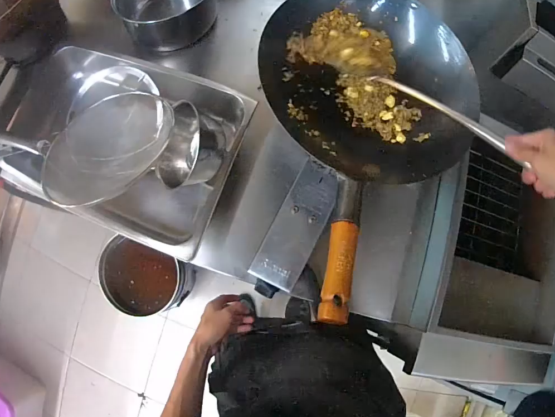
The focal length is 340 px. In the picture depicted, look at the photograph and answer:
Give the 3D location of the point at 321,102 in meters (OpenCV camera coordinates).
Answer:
(0.075, -0.184, 0.575)

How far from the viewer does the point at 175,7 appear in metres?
0.742

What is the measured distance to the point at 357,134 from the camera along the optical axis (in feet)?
1.865

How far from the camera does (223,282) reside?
1.531 meters

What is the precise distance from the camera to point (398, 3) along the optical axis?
547 mm

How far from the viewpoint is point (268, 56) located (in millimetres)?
507

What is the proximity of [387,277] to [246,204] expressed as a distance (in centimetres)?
34.2

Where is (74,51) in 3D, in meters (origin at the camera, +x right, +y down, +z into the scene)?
(-0.516, -0.378, 0.678)

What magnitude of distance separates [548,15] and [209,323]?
2.737 feet

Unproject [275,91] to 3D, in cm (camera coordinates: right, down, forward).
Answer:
(-0.5, -18.6, 52.4)

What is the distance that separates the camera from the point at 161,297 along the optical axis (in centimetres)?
105.6

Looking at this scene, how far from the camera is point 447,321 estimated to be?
776mm

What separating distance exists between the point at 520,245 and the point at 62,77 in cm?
131.3

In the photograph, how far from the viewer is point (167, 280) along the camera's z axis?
42.48 inches

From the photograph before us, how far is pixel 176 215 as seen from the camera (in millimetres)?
664
